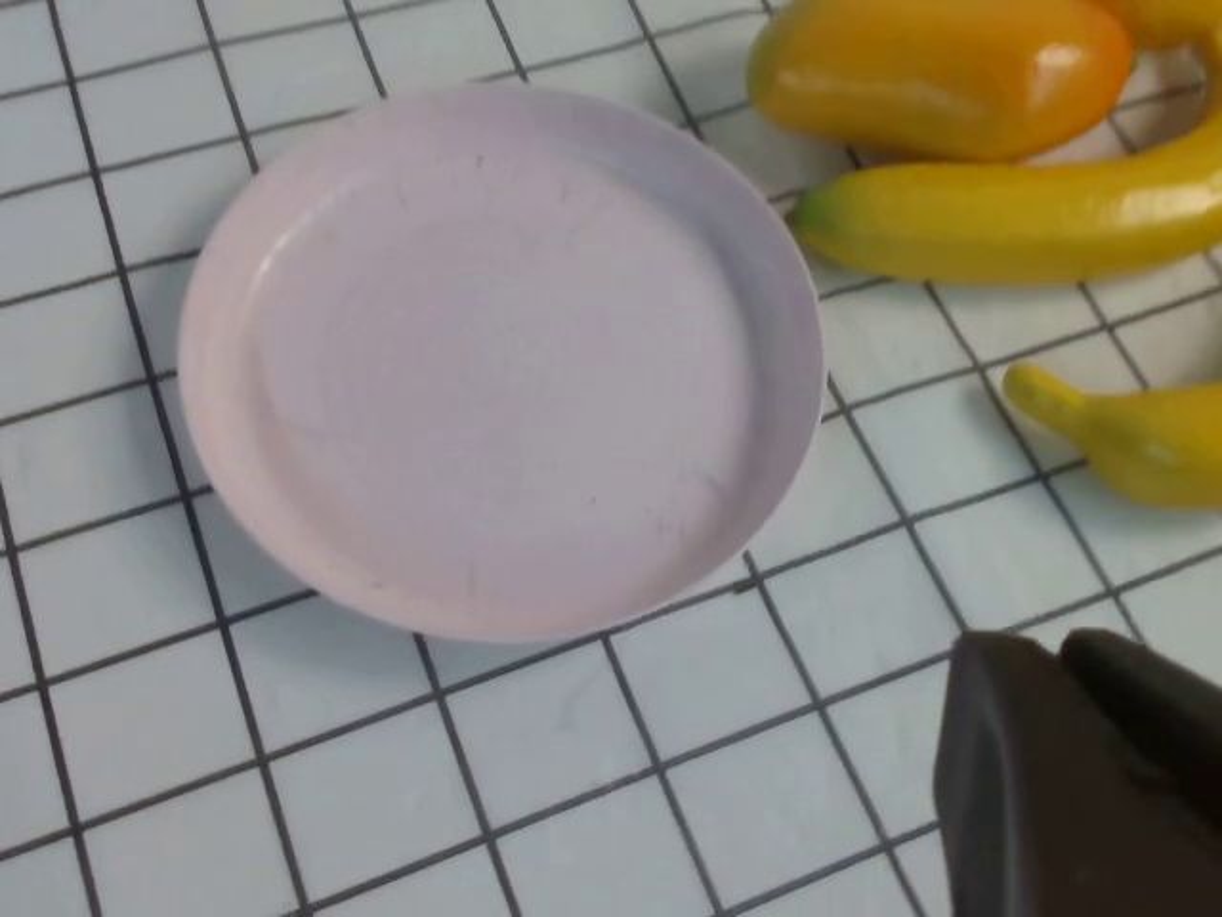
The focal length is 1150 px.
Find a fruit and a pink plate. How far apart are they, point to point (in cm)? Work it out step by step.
Fruit: at (982, 81), depth ≈ 35.3 cm
Pink plate: at (503, 354), depth ≈ 36.0 cm
Difference across the image ≈ 16.8 cm
Depth difference = 36.0 - 35.3 = 0.7 cm
Total distance = √(difference across the image² + depth difference²) = √(16.8² + 0.7²) = 16.8 cm
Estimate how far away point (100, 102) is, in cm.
39.7
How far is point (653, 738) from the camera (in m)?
0.317
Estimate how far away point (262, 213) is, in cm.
36.0
